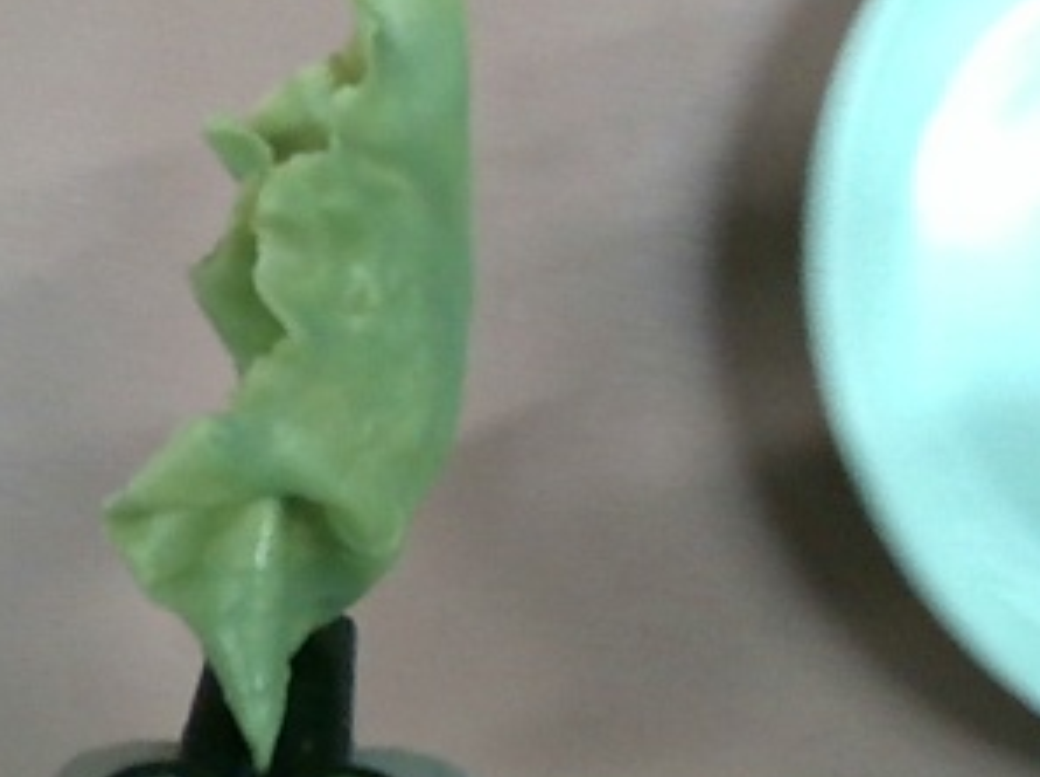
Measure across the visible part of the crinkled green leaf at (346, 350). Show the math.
Physical span ~ 2.6 cm
Edge pixels: (206, 313), (460, 381)
Apparent span = sqrt((460 - 206)**2 + (381 - 313)**2) = 263 px
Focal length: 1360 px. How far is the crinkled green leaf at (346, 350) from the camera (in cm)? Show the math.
Depth = focal length * physical span / apparent span = 1360 * 2.6 / 263 = 13.4 cm
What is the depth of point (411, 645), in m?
0.263
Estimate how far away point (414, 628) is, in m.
0.263
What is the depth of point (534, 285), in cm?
27.2
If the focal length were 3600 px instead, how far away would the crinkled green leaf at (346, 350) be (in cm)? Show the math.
Depth = focal length * physical span / apparent span = 3600 * 2.6 / 263 = 35.6 cm
